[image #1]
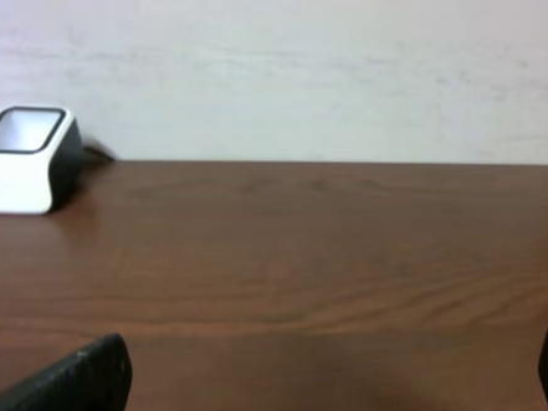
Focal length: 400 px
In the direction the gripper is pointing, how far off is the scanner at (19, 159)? 31.9 cm.
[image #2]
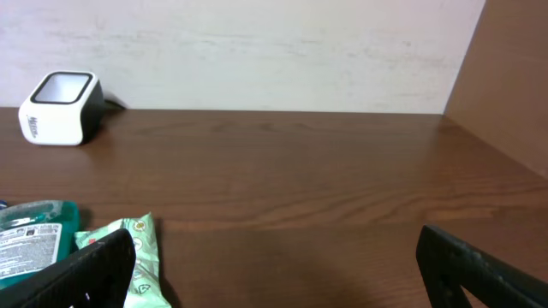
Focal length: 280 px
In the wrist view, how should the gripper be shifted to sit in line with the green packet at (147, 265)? 11.1 cm left and 12.3 cm down.
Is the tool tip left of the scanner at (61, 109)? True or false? False.
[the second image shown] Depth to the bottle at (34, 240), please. 23.9 cm.
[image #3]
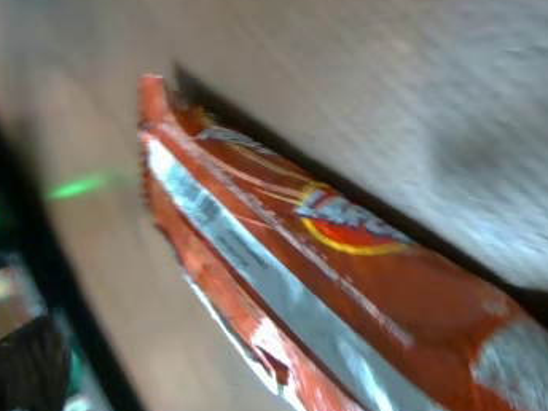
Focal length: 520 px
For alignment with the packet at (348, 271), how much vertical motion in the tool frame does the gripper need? 0.3 cm up.
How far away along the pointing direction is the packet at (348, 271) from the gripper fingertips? 2.0 cm.
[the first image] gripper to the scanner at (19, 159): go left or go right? Left.
